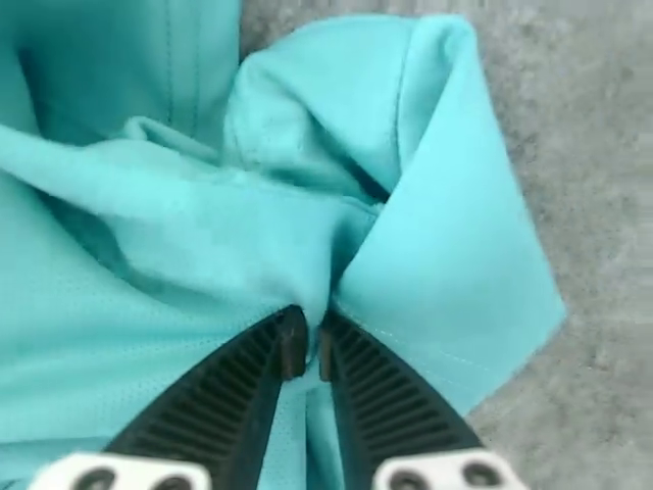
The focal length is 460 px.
* **the spot at pixel <271, 17> depth (from camera):** 14 cm
* **viewer distance to the spot at pixel <553, 239>:** 16 cm
* **distance camera to the spot at pixel <601, 370>:** 17 cm
* **depth at the spot at pixel <550, 449>:** 18 cm
* **direct distance the spot at pixel <271, 17>–the spot at pixel <553, 239>:** 12 cm
* **direct distance the spot at pixel <264, 117>–the spot at pixel <601, 370>:** 15 cm
